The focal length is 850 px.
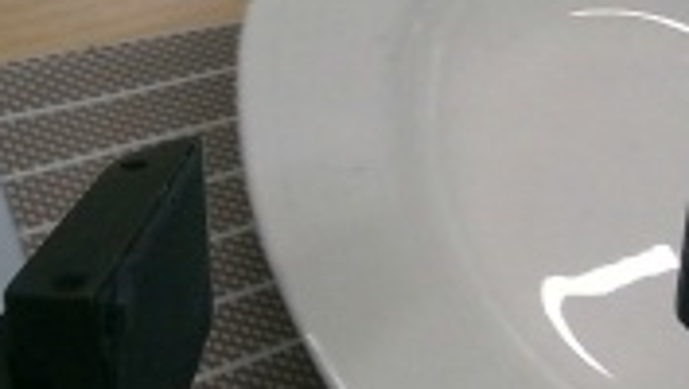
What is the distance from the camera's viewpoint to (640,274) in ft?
0.599

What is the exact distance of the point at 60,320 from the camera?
69 millimetres

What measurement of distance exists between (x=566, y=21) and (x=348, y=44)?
0.072 meters

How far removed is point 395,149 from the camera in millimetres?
159

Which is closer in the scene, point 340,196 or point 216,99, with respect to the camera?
point 340,196

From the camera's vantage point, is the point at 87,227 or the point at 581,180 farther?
the point at 581,180

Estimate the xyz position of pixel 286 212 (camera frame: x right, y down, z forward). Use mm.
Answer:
(-9, 3, 138)

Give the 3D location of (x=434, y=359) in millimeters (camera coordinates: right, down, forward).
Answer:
(14, 27, 136)

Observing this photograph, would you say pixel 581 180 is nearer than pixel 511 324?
No

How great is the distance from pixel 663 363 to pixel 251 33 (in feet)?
0.349

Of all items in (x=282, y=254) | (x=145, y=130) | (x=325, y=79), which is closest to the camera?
(x=282, y=254)

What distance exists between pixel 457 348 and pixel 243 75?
5.9 centimetres

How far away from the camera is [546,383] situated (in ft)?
0.531

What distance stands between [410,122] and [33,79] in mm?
79

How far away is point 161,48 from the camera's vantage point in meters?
0.189

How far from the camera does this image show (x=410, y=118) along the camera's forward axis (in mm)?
170

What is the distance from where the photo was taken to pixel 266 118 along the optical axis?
14.5cm

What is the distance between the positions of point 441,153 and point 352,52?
0.099ft

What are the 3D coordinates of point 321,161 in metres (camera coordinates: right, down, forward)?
(-0.004, -0.006, 0.147)

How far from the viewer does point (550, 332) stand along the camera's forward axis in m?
0.170

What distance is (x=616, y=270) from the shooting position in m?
0.181

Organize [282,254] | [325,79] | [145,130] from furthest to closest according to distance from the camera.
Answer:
[145,130] → [325,79] → [282,254]
